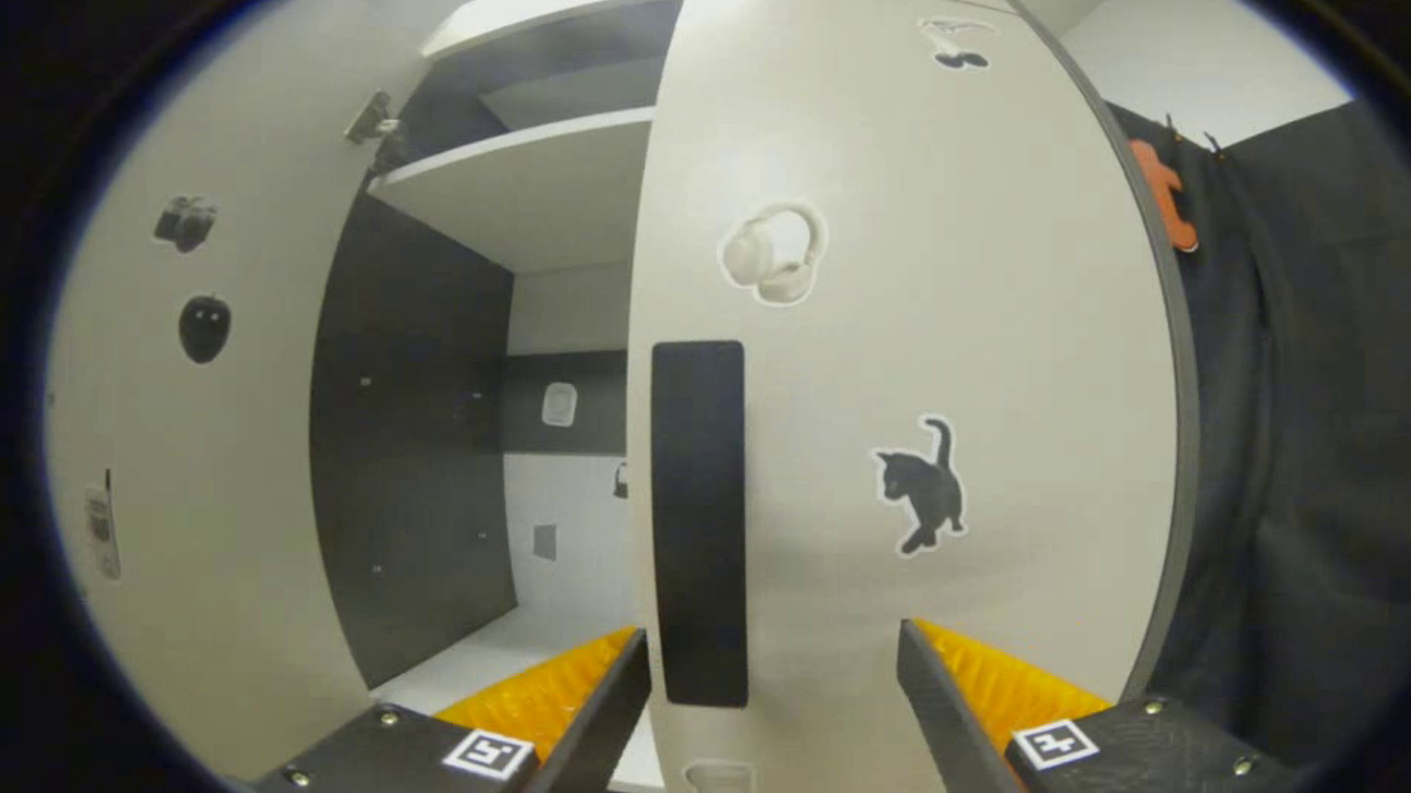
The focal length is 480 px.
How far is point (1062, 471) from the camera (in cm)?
17.3
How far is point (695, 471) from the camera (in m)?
0.143
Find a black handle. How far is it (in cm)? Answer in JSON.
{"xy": [699, 526], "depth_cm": 14.3}
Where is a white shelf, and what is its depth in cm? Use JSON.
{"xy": [524, 180], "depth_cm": 27.8}
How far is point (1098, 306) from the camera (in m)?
0.171
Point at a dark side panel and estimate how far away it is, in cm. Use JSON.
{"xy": [405, 450], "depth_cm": 30.6}
